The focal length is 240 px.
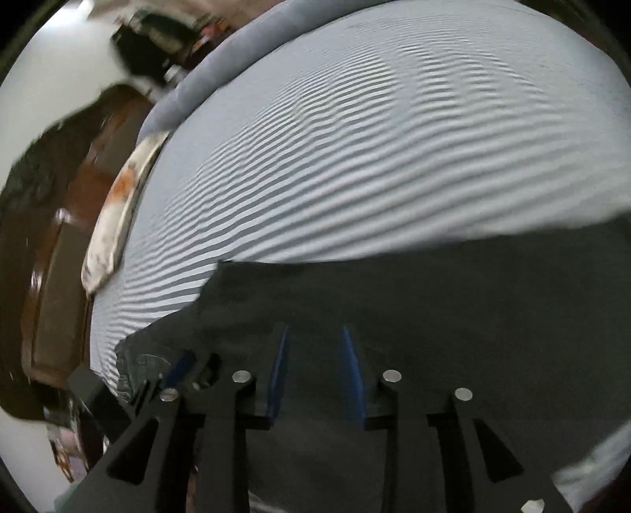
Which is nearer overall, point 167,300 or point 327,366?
point 327,366

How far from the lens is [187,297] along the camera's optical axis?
25.2 centimetres

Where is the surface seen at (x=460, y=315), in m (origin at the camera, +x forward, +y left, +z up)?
(0.116, -0.082, -0.027)

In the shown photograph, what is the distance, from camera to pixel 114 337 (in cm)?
40.5

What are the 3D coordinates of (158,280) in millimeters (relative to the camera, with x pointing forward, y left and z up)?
(317, 237, -20)

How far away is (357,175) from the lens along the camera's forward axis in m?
0.184

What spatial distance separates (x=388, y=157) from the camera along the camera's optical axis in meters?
0.174

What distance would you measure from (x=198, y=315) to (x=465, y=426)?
23.7 centimetres

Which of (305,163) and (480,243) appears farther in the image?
(305,163)

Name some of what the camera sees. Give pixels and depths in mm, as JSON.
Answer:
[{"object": "jeans", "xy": [434, 300], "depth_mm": 127}]

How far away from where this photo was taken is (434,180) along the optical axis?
14.9cm

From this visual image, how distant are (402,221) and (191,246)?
25.4cm

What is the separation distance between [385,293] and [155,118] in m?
1.224

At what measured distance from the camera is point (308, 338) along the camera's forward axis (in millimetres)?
156

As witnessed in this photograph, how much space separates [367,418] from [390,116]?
0.230 meters

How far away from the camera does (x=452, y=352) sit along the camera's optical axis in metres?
0.111

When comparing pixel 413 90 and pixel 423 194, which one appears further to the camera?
pixel 413 90

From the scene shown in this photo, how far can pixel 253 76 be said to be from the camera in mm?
477
